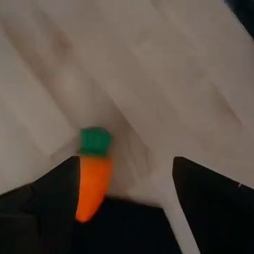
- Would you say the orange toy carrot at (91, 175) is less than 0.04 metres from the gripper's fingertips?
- Nope
